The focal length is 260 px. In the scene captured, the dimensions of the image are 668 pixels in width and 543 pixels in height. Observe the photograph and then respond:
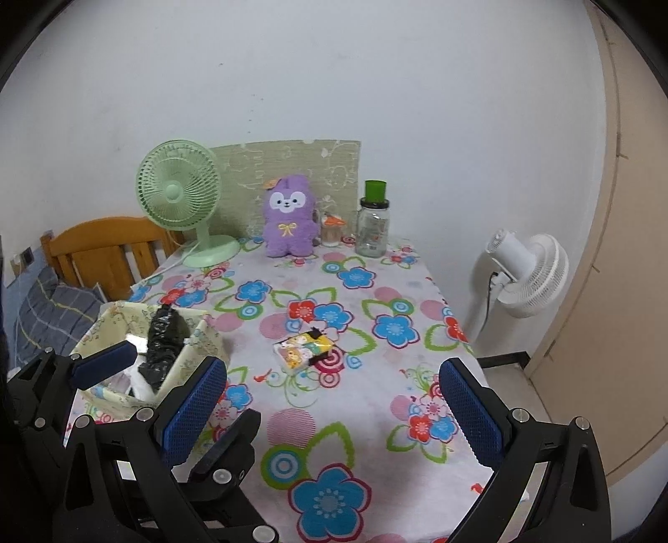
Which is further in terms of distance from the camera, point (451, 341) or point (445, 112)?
point (445, 112)

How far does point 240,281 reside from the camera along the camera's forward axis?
1.756 feet

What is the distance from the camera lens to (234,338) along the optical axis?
392mm

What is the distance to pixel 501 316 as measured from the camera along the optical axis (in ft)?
3.125

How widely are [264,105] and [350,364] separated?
0.649 m

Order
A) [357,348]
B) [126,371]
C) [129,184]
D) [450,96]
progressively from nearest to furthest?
[126,371] < [357,348] < [450,96] < [129,184]

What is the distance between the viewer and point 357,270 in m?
0.579

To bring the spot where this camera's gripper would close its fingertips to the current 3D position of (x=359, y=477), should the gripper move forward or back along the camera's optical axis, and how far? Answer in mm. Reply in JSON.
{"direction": "forward", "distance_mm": 87}

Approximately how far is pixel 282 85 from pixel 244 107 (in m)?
0.117

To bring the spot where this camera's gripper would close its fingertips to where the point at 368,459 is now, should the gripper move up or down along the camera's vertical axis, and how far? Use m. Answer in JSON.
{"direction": "down", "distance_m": 0.153}

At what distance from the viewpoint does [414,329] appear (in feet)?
1.362

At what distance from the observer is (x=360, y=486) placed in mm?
207

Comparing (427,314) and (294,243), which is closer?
(427,314)

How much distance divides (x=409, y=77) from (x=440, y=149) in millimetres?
229

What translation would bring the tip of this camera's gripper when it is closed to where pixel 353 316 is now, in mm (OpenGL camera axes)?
(37, -16, -316)

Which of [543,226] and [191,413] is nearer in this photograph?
[191,413]

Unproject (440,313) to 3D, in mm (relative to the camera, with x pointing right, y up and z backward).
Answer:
(204, -51, -452)

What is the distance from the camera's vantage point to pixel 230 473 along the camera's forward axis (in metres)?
0.072

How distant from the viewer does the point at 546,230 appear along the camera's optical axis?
722 mm

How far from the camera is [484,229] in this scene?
2.411 ft

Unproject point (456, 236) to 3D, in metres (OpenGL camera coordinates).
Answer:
(0.404, 0.161, -0.752)

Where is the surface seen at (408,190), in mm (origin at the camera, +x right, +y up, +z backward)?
(218, 274, -679)

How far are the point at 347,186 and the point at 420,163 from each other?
22.0 centimetres

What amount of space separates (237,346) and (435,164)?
0.675 metres

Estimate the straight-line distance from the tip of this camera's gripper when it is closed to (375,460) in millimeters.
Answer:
193

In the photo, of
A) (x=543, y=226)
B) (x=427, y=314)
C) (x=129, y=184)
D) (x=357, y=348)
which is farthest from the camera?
(x=543, y=226)

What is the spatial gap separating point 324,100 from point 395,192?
32.6 cm
